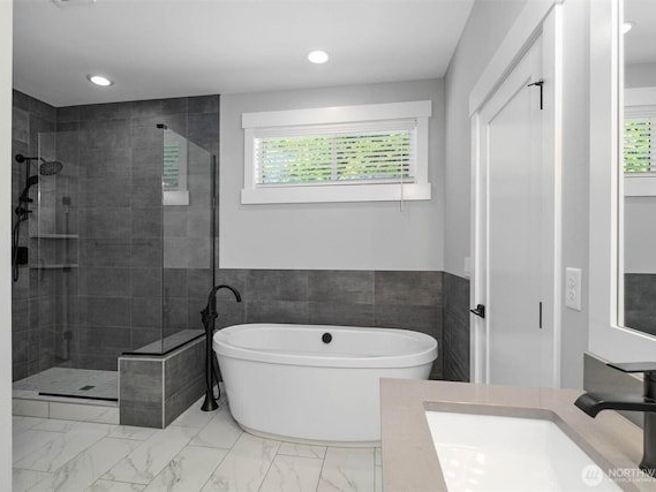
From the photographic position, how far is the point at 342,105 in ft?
10.1

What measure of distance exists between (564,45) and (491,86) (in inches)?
24.2

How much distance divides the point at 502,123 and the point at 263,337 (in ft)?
7.26

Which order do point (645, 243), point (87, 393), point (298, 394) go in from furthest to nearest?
point (87, 393) → point (298, 394) → point (645, 243)

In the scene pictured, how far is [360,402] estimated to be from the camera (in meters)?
2.14

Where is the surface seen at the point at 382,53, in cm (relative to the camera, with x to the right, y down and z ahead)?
(37, -134, 260)

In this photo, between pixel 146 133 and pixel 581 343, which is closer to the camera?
pixel 581 343

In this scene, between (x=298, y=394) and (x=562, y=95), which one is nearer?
(x=562, y=95)

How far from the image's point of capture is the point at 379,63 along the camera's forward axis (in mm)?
2734

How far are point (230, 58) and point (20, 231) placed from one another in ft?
6.74

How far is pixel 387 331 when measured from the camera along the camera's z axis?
9.38 feet

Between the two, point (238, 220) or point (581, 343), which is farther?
point (238, 220)

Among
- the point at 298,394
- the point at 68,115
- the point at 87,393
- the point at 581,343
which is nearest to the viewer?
the point at 581,343

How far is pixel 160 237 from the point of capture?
2.81 metres

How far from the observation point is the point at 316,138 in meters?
3.14

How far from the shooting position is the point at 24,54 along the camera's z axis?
251cm

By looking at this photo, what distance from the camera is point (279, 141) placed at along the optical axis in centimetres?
320

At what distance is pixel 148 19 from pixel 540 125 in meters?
2.19

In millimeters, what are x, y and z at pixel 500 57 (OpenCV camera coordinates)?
(732, -802, 1598)

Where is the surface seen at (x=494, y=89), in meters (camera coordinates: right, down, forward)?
(0.75, -0.71, 1.71)

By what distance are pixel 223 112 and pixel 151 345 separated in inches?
78.9

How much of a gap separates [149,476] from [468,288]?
2000 mm

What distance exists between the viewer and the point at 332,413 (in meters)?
2.17
